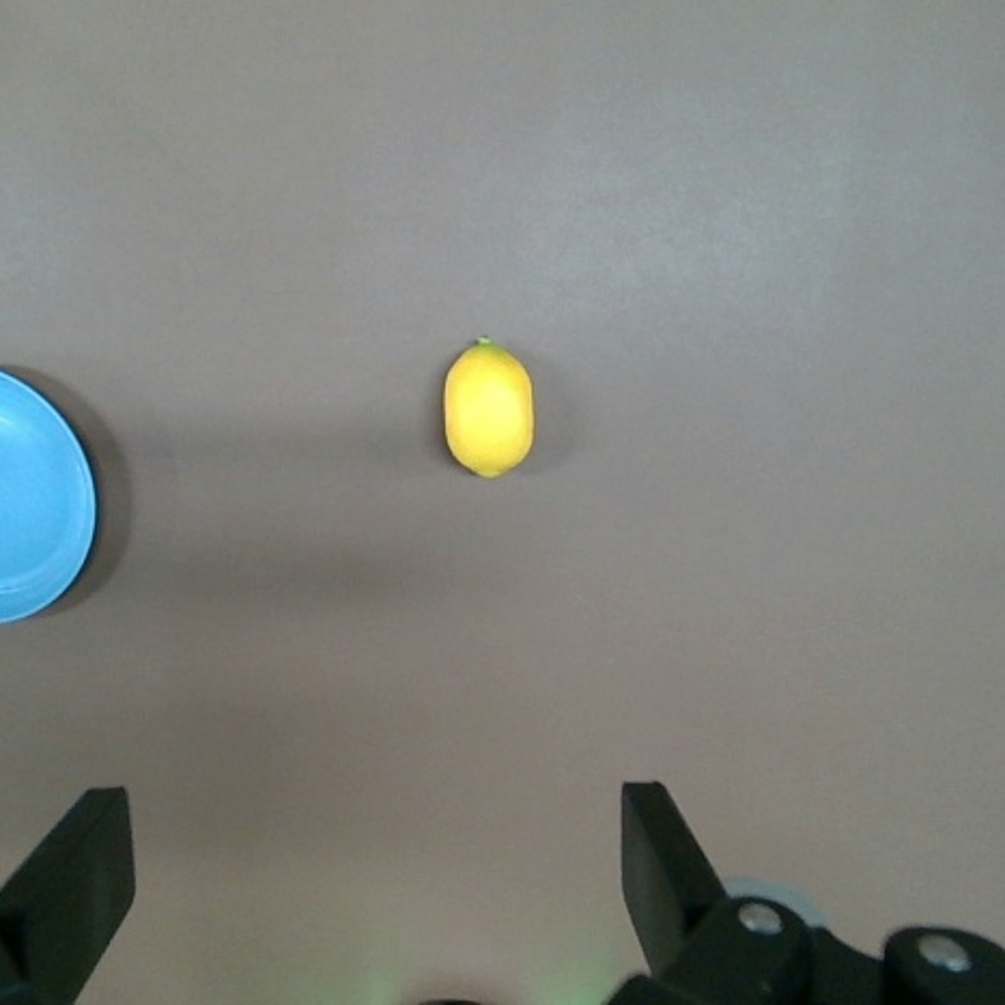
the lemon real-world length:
9.0 centimetres.
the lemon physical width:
5.8 centimetres.
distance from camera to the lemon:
53.5 centimetres.
